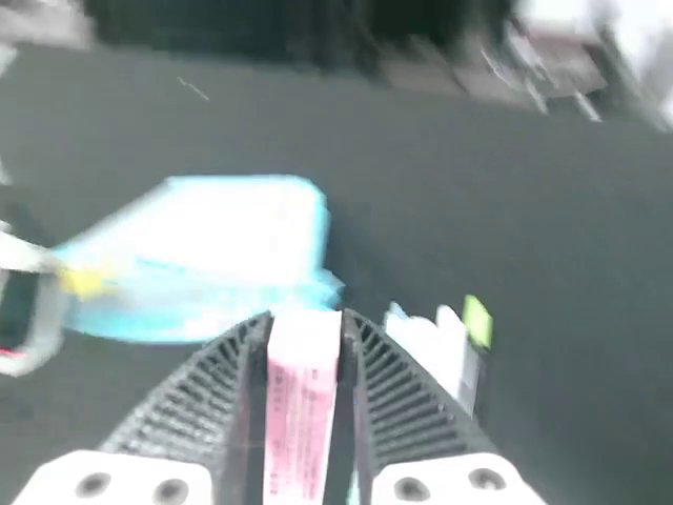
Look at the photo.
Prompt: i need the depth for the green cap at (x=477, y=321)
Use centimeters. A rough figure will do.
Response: 34 cm

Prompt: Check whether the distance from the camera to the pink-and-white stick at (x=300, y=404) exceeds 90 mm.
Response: yes

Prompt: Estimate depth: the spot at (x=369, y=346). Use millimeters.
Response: 120 mm

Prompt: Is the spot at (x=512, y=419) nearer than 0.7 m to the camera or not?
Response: yes

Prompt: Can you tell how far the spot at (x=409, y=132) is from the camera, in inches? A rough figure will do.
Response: 18 in

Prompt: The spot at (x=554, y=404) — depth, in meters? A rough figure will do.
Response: 0.31 m

